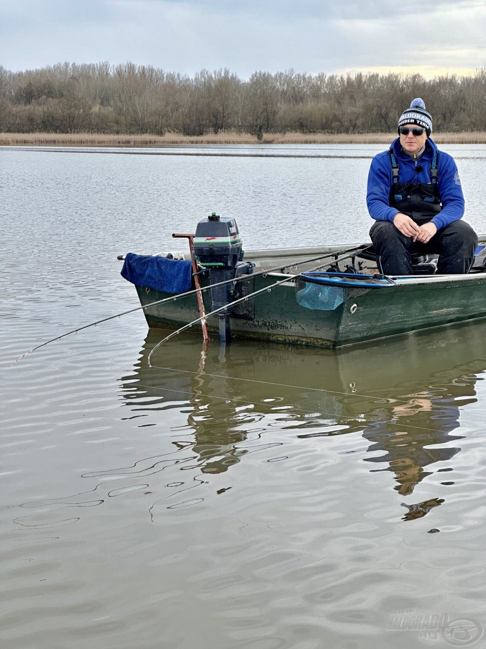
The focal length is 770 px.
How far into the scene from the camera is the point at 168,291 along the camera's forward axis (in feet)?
19.9

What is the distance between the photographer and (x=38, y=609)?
241 centimetres

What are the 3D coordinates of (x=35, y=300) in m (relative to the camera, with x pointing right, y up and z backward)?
(-2.00, 0.23, -7.43)

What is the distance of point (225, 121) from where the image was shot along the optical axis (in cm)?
5834

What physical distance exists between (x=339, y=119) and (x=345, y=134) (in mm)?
4023

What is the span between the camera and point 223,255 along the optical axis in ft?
18.4

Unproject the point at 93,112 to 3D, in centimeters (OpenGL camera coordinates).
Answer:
(-1175, 1665, -6053)

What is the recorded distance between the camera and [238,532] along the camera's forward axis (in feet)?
9.52

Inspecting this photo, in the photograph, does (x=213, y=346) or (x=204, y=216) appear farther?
(x=204, y=216)

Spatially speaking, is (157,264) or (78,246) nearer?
(157,264)

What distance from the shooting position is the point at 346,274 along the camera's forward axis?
17.9ft

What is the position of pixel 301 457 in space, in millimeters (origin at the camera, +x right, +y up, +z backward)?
(277, -630, -3650)

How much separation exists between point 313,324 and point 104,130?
57.0 metres

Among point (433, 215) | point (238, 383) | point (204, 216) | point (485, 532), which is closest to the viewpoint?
point (485, 532)

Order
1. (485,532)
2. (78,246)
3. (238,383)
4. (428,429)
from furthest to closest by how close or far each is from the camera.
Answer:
(78,246), (238,383), (428,429), (485,532)

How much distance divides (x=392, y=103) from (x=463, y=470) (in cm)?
5223

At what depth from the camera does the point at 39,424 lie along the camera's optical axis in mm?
4102

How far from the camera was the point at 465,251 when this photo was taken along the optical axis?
584 cm

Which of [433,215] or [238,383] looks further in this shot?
[433,215]

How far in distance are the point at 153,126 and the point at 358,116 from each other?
50.6ft

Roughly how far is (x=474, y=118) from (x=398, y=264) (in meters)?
51.1

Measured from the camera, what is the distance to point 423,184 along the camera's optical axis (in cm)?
583

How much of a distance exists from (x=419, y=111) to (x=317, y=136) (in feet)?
151
